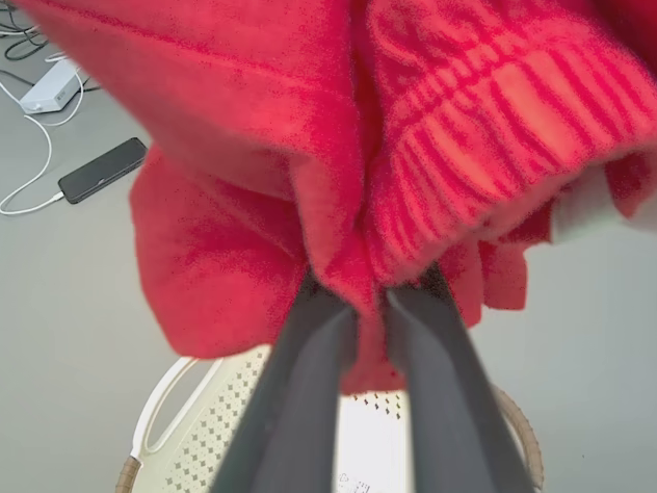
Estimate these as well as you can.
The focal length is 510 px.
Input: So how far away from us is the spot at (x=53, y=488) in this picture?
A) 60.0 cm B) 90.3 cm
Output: A) 60.0 cm
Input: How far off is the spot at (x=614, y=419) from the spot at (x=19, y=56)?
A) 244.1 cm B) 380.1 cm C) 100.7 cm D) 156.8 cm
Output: D) 156.8 cm
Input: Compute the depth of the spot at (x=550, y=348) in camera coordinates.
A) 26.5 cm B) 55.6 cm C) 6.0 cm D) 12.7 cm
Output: B) 55.6 cm
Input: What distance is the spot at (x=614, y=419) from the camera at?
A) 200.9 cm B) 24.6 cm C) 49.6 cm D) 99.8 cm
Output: C) 49.6 cm
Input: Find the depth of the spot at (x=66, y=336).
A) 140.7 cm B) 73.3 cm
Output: B) 73.3 cm
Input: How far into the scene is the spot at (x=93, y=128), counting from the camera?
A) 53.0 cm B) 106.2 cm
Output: B) 106.2 cm
